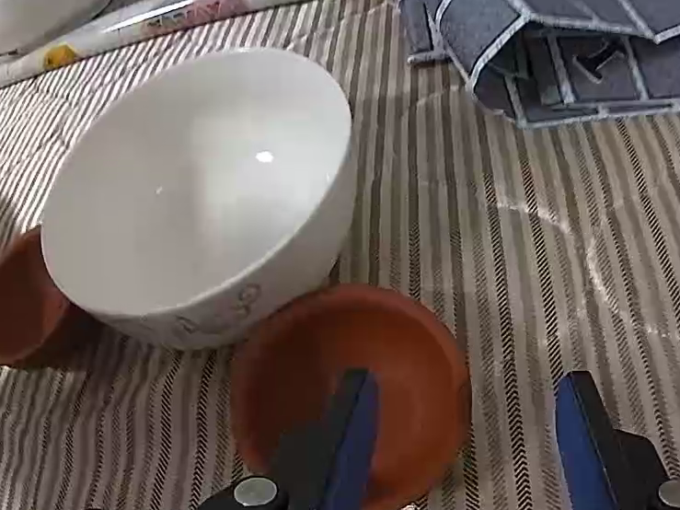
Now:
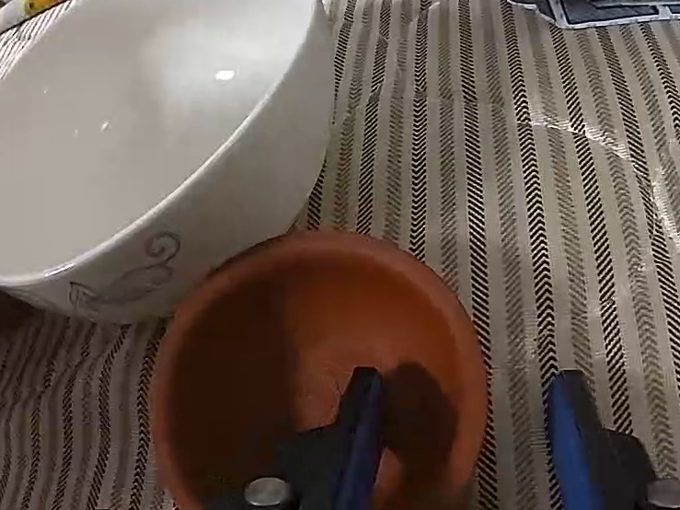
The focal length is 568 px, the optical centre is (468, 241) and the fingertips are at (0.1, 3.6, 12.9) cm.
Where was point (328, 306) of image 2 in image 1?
[362, 343]
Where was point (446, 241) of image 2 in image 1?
[436, 293]
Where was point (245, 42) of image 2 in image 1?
[282, 132]
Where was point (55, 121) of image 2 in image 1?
[121, 185]
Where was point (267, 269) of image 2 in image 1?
[318, 312]
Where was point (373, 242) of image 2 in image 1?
[391, 293]
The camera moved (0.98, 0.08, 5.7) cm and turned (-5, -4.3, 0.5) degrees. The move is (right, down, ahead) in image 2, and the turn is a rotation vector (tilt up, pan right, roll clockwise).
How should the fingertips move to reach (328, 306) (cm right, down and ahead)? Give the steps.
Same point in image 1: (362, 343)
Lens distortion: small
With the camera's turn undone = (362, 343) rotated by (5, 4.3, -0.5) degrees = (407, 292)
Disparity in x = 407 - 328 = 79 px
Pixels from centre = 407 - 468 = -61 px
Depth = (focal length × move right - pixels from centre × move ahead) / disparity = (568 × 0.98 - (-61) × 5.7) / 79 = (556.64 - (-347.7)) / 79 = 904.34 / 79 = 11.4 cm
Right of the camera = (x - centre x) × depth / focal length = (328 - 468) × 11.4 / 568 = -2.8 cm
Down from the camera = (y - centre y) × depth / focal length = (306 - 241) × 11.4 / 568 = 1.3 cm
From the fingertips = (right, down, depth) - fingertips = (-2.8, 1.3, 11.4) - (0.1, 3.6, 12.9) = (-2.9, -2.3, -1.5) cm
Between the fingers? no
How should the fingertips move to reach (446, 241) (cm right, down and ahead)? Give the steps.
Same point in image 1: (436, 293)
Lens distortion: small
With the camera's turn undone = (436, 293) rotated by (5, 4.3, -0.5) degrees = (479, 243)
Disparity in x = 479 - 446 = 33 px
Pixels from centre = 479 - 468 = 11 px
Depth = (focal length × move right - pixels from centre × move ahead) / disparity = (568 × 0.98 - 11 × 5.7) / 33 = (556.64 - 62.7) / 33 = 493.94 / 33 = 15.0 cm
Right of the camera = (x - centre x) × depth / focal length = (446 - 468) × 15.0 / 568 = -0.6 cm
Down from the camera = (y - centre y) × depth / focal length = (241 - 241) × 15.0 / 568 = 0.0 cm
From the fingertips = (right, down, depth) - fingertips = (-0.6, 0.0, 15.0) - (0.1, 3.6, 12.9) = (-0.7, -3.6, 2.1) cm
Between the fingers? no
